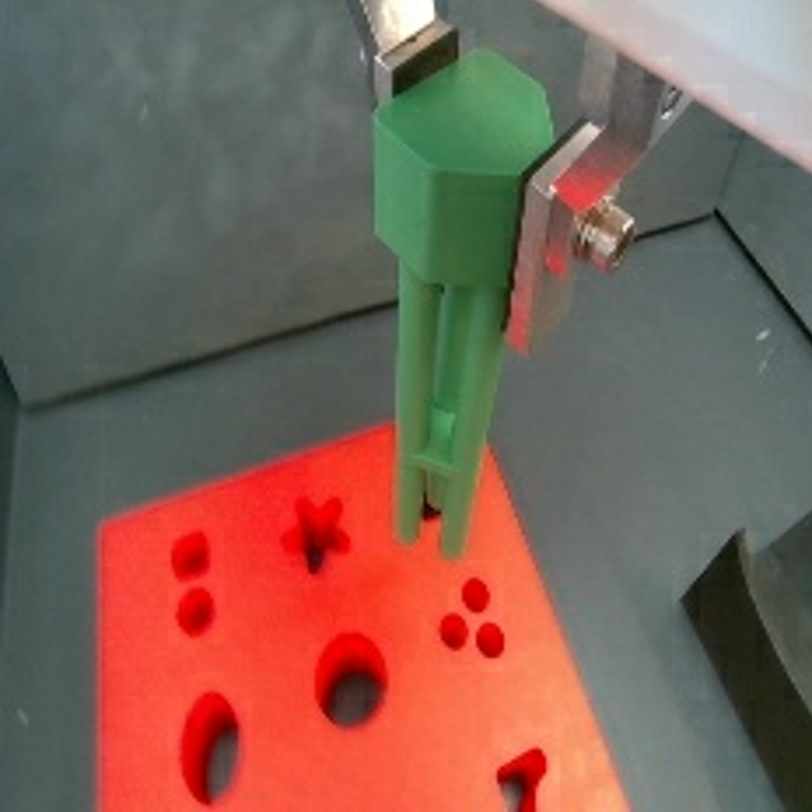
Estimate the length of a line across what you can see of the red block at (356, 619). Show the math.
Physical span ≈ 24.2 cm
Opposite edges: (99, 619), (554, 619)
Span in pixels = 554 - 99 = 455 px
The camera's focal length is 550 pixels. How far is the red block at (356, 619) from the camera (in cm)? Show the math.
Distance from the camera = focal length · physical span / span in pixels = 550 · 24.2 / 455 = 29.3 cm
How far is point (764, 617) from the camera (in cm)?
30.6
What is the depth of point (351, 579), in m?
0.305
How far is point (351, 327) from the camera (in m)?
0.460
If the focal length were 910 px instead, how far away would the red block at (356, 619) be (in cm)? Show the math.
Distance from the camera = focal length · physical span / span in pixels = 910 · 24.2 / 455 = 48.4 cm
